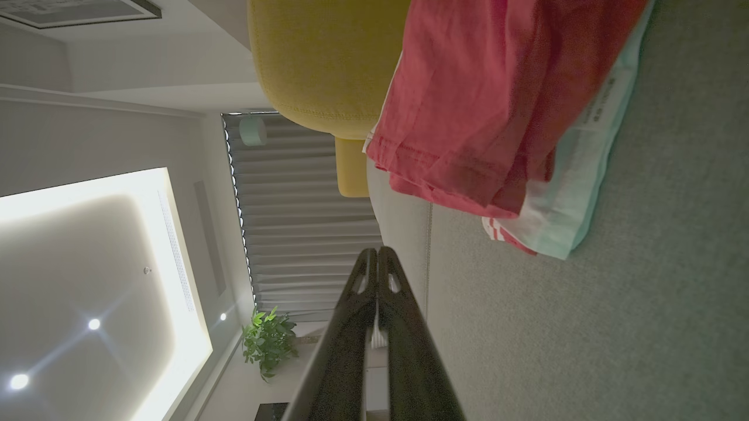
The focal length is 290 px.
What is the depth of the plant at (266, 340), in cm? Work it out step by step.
True size: about 67.2 cm
Edge pixels: (245, 359), (289, 321)
Size in pixels = sqrt((289 - 245)^2 + (359 - 321)^2) = 58 px
Distance from the camera = focal length * true size / size in pixels = 290 * 67.2 / 58 = 336.0 cm
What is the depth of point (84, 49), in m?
1.587
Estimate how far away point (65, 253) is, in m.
1.780
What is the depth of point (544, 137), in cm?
12.5
